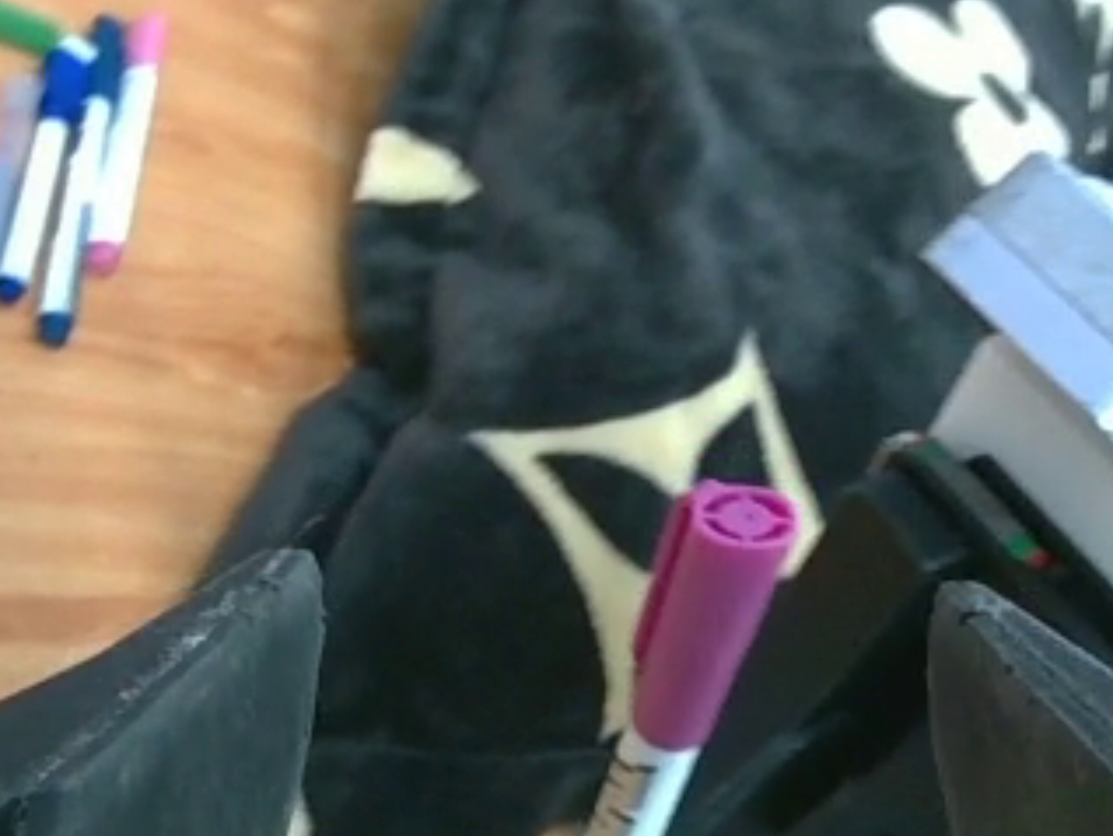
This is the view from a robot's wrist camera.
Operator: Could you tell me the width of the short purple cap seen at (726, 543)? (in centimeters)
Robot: Approx. 1.3 cm
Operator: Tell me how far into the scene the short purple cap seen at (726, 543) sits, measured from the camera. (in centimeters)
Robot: Approx. 14.9 cm
